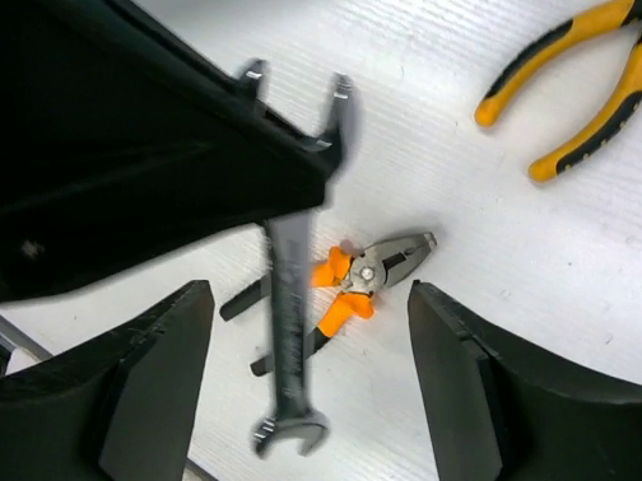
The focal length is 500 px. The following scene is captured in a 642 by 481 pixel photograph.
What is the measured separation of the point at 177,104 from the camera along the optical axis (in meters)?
0.103

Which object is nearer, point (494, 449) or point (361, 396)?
point (494, 449)

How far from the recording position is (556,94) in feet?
0.794

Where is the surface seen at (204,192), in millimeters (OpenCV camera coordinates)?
(-28, -11, 119)

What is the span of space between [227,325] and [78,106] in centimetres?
24.6

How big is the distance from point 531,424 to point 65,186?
9.5cm

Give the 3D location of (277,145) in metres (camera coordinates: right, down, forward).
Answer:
(-0.011, -0.023, 0.121)

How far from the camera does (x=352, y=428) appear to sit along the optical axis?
1.014 ft

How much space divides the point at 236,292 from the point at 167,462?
0.213 metres

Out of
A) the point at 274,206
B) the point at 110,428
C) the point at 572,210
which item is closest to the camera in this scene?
the point at 110,428

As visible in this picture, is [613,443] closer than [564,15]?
Yes

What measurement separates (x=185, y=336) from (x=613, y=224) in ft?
0.705

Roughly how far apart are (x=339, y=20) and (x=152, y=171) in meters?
0.198

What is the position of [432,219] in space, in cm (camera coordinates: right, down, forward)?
(6.0, -1.1, 27.2)

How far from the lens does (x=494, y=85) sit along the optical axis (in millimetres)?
238

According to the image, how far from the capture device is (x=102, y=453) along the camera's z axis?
0.248 feet

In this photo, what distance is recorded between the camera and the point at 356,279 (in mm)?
280

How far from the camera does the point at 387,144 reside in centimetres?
27.3

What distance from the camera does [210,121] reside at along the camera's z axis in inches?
4.30

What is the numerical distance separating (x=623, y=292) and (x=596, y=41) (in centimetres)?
12.1

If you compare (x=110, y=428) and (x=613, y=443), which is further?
(x=110, y=428)

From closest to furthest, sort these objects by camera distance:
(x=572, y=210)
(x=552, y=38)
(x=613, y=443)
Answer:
(x=613, y=443) → (x=552, y=38) → (x=572, y=210)

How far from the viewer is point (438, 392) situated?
0.117 m
